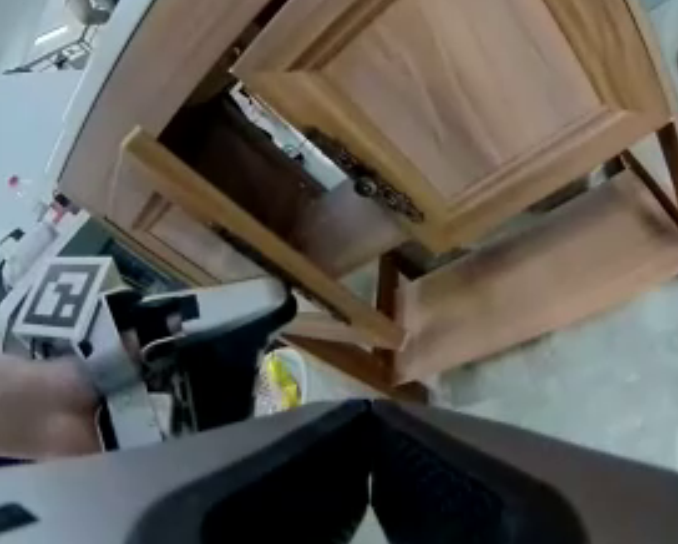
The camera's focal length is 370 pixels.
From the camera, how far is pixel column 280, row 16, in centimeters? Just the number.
24.1

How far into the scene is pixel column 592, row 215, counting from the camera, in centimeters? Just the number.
53.8

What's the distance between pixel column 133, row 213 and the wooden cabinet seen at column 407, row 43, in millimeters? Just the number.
359

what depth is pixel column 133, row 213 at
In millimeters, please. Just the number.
422

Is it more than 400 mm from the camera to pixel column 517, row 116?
no

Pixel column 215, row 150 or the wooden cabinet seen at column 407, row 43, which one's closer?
wooden cabinet seen at column 407, row 43

